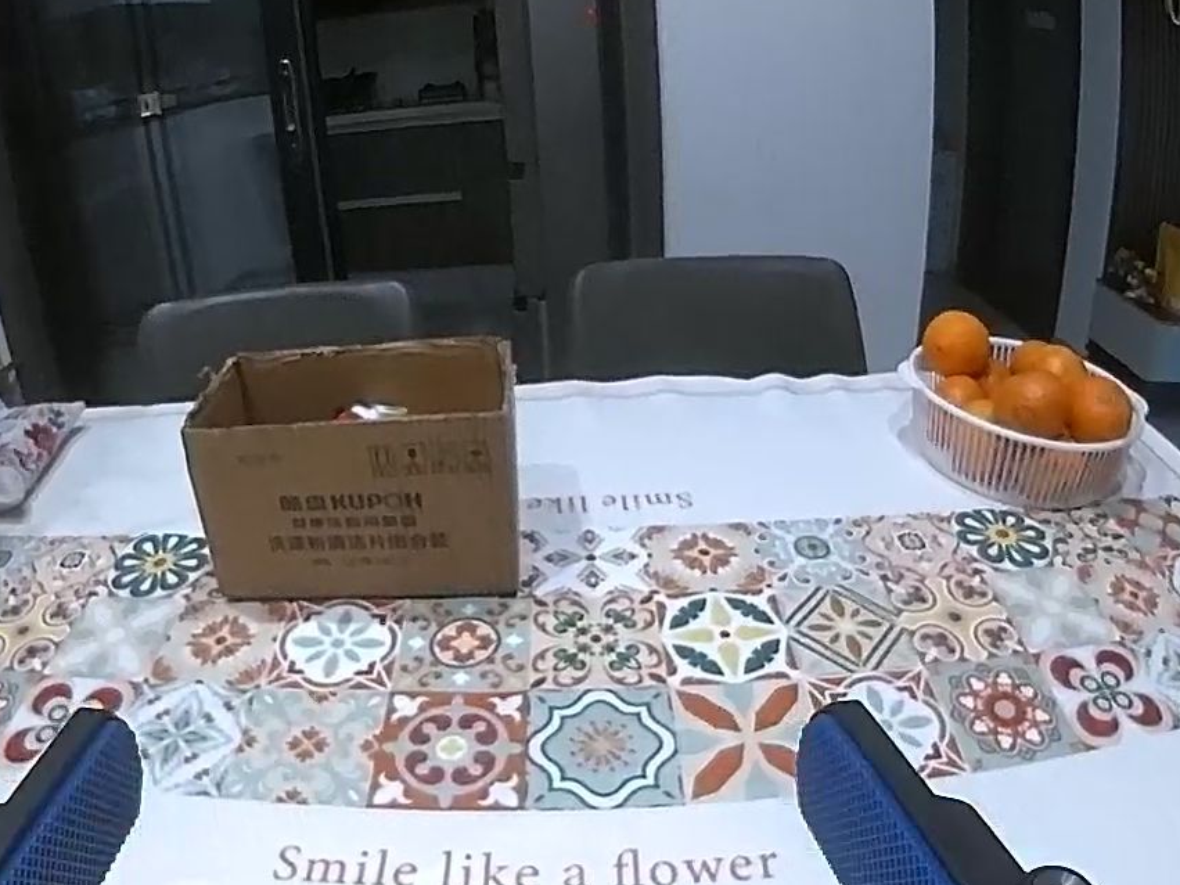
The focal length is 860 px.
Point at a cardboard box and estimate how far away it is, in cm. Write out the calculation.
Location: (316, 502)
Opposite edges: (191, 476), (514, 465)
Size in the image = √((514 − 191)² + (476 − 465)²) = 323 px
Real size ≈ 23.1 cm
Depth = focal length × real size / size in the image = 860 × 23.1 / 323 = 61.5 cm
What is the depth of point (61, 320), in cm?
201.3
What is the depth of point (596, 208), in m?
1.891
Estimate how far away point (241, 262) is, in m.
1.910
